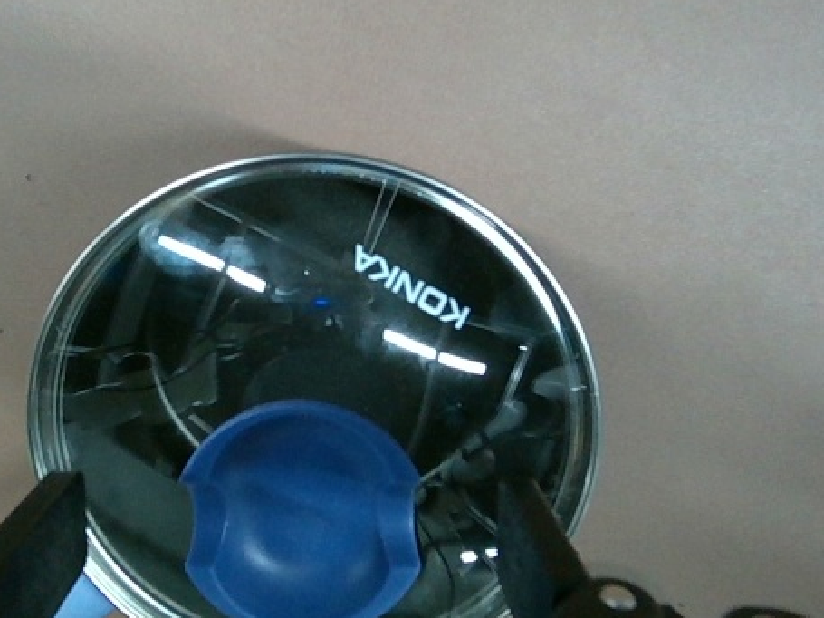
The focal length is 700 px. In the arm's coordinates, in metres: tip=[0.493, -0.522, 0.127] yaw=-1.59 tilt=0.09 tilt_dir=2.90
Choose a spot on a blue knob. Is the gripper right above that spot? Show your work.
Blue knob: at (299, 517)
Spot straight below the gripper: (294, 510)
Error right in the image ≈ 0.001 m
Error up in the image ≈ -0.001 m
Image right, in the arm's axes = (cos(yaw), sin(yaw)) = (cos(-1.59), sin(-1.59)) = (-0.019, -1.000)
Image up, in the arm's axes = (-sin(yaw), cos(yaw)) = (1.000, -0.019)
Move = error right × image right + error up × image up = 0.001 × (-0.019, -1.000) + (-0.001) × (1.000, -0.019) = (-0.001, -0.001) m
Target = tip + move = (0.493, -0.522) + (-0.001, -0.001) = (0.492, -0.523) m
Length of the move = √((-0.001)² + (-0.001)²) = 0.001 m
Lined up (within 0.02 m)? 0.001 < 0.02, so yes
